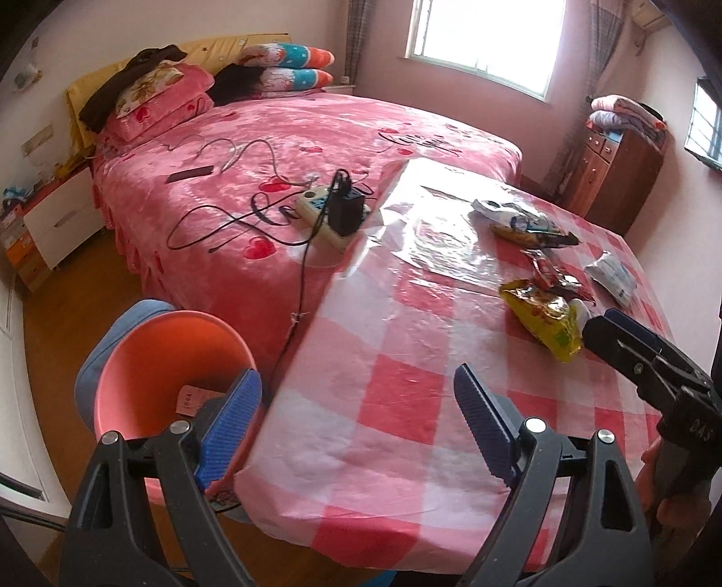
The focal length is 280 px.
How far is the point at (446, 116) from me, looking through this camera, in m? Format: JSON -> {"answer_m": 2.15}
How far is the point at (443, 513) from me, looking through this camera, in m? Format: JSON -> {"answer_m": 0.12}
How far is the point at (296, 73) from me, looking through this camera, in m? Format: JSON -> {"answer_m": 1.48}
